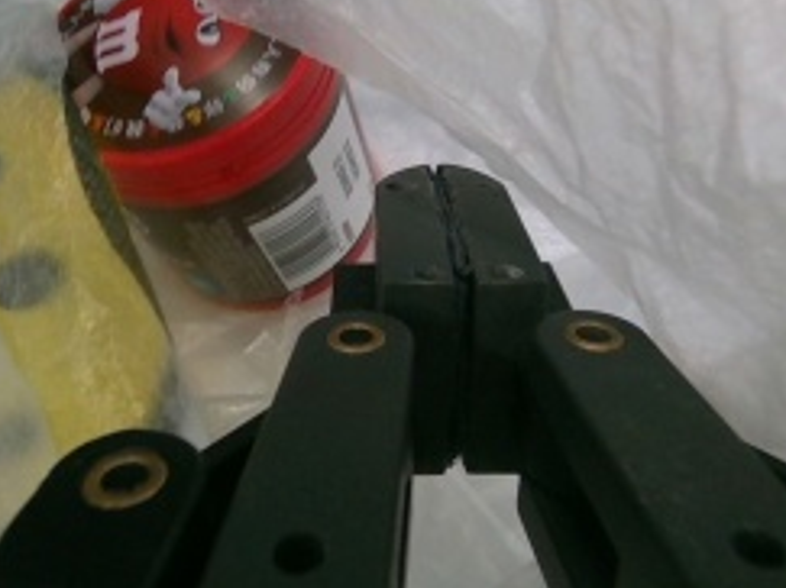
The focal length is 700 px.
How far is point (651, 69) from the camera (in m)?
0.219
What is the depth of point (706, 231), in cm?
18.8
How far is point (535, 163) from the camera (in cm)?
20.7
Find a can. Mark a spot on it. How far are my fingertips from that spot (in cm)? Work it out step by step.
Where the fingertips would meet: at (448, 260), depth ≈ 11.2 cm
Can: at (215, 111), depth ≈ 13.3 cm
Ahead = object depth − fingertip depth = 13.3 − 11.2 = 2.1 cm
Right of the fingertips ≈ -4.2 cm
Down from the fingertips ≈ -2.7 cm
Straight-line distance = √(ahead² + right² + down²) = √(2.1² + (-4.2)² + (-2.7)²) = 5.4 cm
